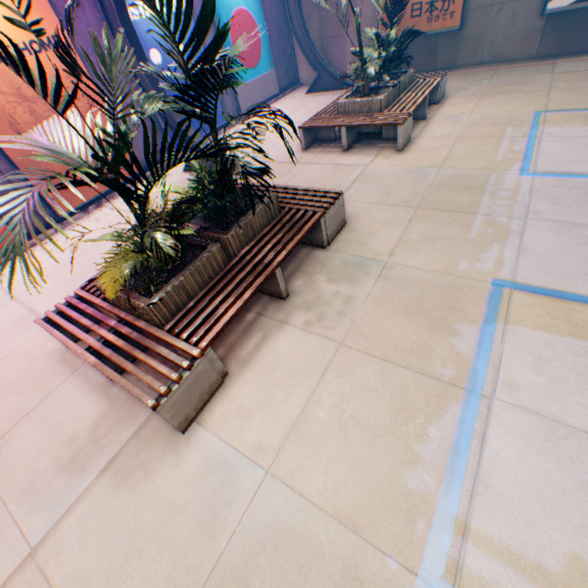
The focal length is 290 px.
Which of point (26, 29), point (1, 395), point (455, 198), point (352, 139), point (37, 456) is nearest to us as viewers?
point (26, 29)

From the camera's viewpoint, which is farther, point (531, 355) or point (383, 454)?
point (531, 355)

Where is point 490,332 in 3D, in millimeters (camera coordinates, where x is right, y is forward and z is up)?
(2075, 3109, -403)

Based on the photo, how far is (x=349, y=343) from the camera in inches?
133

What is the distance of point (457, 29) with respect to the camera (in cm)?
936

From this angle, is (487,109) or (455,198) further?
(487,109)

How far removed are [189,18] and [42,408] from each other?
4.62 meters

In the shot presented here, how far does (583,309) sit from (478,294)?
37.6 inches

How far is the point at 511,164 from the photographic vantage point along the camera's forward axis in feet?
17.5

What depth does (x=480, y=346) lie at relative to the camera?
9.89 feet

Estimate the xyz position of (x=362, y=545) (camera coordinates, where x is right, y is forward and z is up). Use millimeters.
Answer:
(497, 2135, -1825)

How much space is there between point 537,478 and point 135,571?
3157mm

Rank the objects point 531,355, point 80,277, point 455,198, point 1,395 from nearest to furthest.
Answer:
1. point 531,355
2. point 1,395
3. point 455,198
4. point 80,277

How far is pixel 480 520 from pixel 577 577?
0.53 m

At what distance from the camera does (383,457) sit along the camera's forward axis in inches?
98.2

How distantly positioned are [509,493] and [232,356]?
9.24 ft

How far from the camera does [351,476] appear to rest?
2447 mm

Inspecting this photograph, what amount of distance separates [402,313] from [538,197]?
3186 mm

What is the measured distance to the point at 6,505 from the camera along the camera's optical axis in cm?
286

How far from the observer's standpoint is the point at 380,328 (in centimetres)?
342

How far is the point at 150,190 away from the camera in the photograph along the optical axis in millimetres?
2936

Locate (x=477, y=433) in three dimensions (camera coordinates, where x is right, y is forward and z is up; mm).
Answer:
(1548, 2482, -1175)

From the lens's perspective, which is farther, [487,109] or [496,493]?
[487,109]
